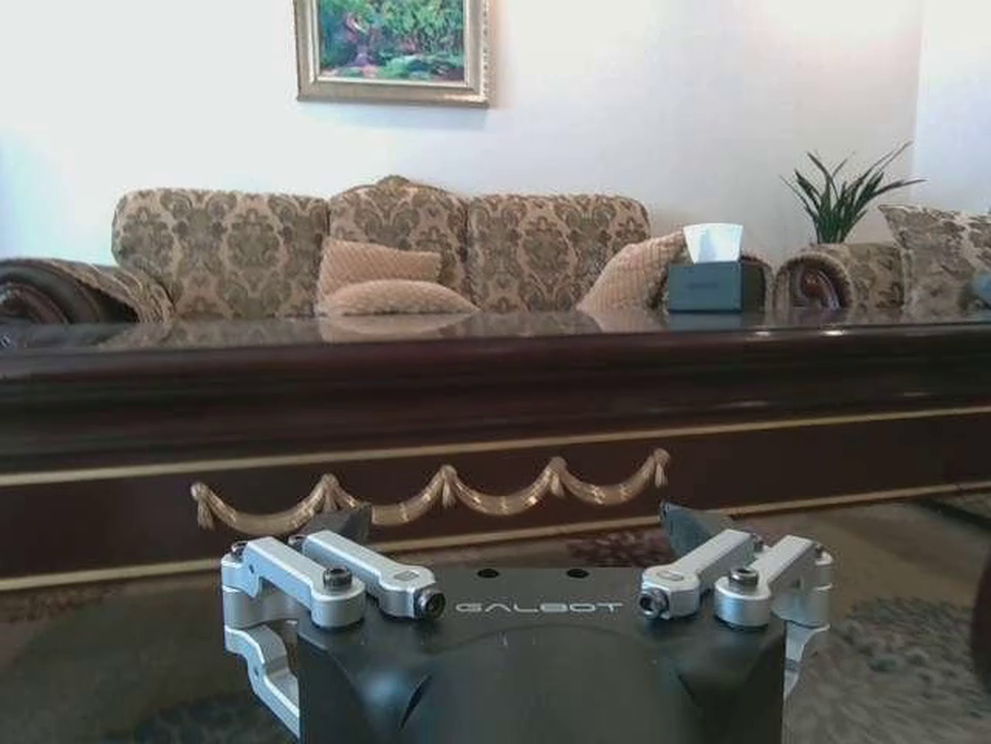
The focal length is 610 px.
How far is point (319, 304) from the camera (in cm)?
198.5
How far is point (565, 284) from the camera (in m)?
2.413
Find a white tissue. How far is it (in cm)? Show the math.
Pixel: (714, 241)
Opposite edges: (688, 243), (741, 241)
Apparent span = sqrt((741 - 688)^2 + (243 - 241)^2) = 53 px
True span ≈ 8.8 cm
Depth = focal length * true span / apparent span = 610 * 8.8 / 53 = 101.3 cm
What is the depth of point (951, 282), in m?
1.531
